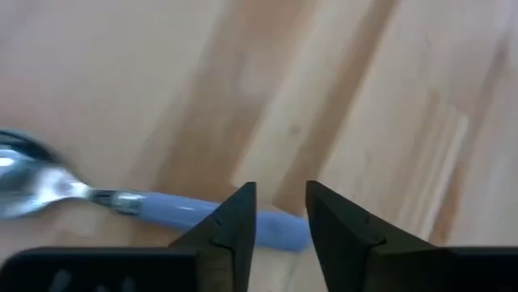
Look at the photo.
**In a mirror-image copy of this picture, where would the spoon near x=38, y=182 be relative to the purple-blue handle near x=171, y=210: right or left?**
Right

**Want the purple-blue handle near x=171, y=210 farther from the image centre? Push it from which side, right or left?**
Right

